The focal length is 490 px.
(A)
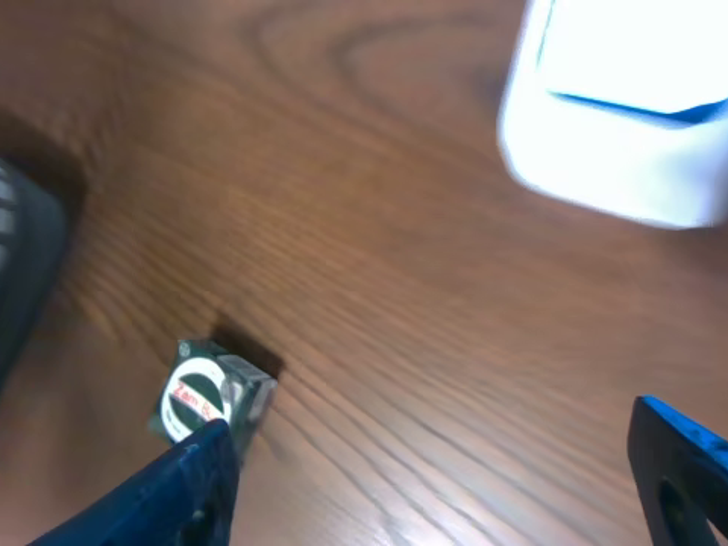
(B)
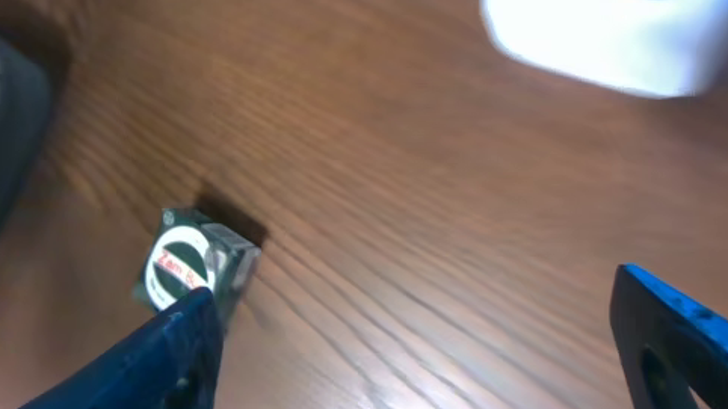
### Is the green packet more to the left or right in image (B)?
left

